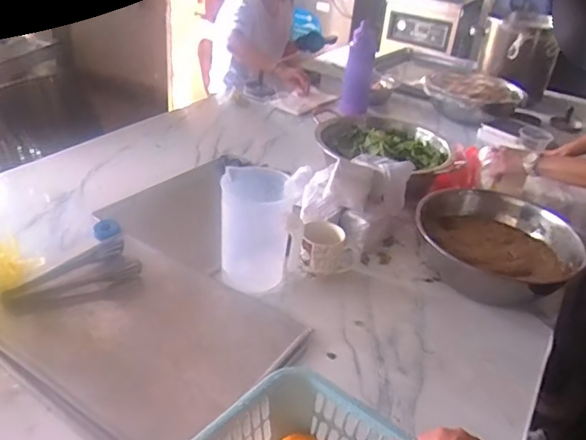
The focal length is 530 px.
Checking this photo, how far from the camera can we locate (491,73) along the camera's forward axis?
2.095 metres

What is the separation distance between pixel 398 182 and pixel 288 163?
17.19 inches

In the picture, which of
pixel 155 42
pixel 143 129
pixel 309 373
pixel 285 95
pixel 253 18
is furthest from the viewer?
pixel 155 42

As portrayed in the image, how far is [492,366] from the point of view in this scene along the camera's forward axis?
866 mm

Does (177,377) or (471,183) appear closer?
(177,377)

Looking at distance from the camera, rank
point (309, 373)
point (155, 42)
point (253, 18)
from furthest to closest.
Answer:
1. point (155, 42)
2. point (253, 18)
3. point (309, 373)

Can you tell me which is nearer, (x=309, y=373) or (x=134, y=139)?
(x=309, y=373)

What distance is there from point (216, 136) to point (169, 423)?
1008mm

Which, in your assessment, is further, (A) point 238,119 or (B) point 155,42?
(B) point 155,42

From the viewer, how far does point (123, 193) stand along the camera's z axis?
1.252 metres

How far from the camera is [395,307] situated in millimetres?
981

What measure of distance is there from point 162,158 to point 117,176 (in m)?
0.144

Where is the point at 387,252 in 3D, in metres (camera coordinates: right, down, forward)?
(0.204, 0.070, 1.133)

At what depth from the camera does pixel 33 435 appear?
0.688m

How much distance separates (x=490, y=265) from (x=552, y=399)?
2.922 feet

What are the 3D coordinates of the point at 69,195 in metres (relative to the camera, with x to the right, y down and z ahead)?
(-0.528, -0.059, 1.242)

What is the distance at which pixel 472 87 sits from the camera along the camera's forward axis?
5.814ft

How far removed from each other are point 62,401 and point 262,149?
3.164 feet

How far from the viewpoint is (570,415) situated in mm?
1598

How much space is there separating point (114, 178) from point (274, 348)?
27.36 inches

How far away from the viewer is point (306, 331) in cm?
89.0

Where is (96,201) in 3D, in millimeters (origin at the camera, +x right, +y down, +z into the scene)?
(-454, -42, 1213)

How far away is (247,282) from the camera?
0.992 metres
